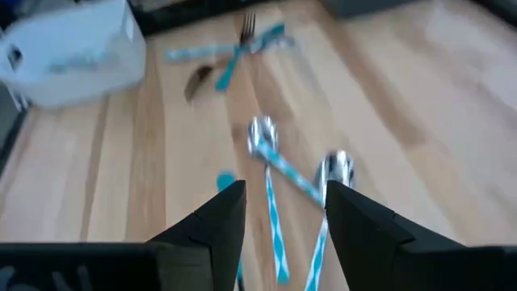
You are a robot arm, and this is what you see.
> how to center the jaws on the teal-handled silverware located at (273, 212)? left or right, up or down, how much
0.1 cm to the left, 9.7 cm down.
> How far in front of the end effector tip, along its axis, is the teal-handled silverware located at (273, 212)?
About 12.4 cm.
